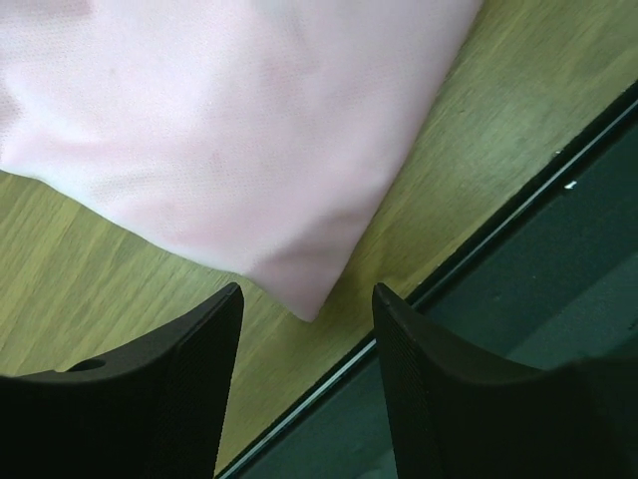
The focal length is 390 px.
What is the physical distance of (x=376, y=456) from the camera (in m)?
0.190

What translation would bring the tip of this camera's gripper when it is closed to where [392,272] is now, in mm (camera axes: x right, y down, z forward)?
(37, -6, 20)

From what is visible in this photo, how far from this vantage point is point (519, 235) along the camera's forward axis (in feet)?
0.522

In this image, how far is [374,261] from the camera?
0.169 meters

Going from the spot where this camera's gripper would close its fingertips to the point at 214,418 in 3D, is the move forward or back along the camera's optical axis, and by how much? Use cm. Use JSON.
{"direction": "back", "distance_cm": 3.6}

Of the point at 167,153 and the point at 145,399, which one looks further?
the point at 167,153

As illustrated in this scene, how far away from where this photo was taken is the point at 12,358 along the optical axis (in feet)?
0.681

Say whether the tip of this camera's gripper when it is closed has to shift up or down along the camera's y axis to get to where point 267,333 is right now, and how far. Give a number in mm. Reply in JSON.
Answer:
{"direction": "down", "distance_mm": 23}

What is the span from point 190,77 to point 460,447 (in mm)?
162

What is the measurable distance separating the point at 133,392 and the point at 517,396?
59 millimetres

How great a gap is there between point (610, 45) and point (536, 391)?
6.09 inches

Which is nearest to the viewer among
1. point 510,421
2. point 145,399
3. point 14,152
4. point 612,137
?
point 510,421

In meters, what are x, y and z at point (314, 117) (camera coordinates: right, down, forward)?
(-0.003, -0.051, 0.157)

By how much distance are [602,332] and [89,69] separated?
0.790 ft

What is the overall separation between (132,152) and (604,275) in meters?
0.206

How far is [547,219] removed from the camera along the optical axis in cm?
15.6

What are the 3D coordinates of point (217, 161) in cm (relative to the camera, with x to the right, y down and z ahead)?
(-4.5, -3.6, 16.8)

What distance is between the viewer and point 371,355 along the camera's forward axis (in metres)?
0.180

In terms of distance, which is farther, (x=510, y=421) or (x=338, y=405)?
(x=338, y=405)

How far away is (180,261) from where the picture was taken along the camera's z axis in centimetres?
18.2

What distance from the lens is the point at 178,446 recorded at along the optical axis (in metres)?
0.086

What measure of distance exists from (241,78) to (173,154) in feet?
0.145

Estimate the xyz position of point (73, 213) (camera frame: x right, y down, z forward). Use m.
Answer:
(-0.118, -0.015, 0.184)

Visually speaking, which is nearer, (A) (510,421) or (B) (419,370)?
(A) (510,421)

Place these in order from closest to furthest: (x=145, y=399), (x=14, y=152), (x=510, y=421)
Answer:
1. (x=510, y=421)
2. (x=145, y=399)
3. (x=14, y=152)

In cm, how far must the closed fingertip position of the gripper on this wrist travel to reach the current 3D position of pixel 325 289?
2.7

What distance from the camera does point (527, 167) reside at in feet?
0.501
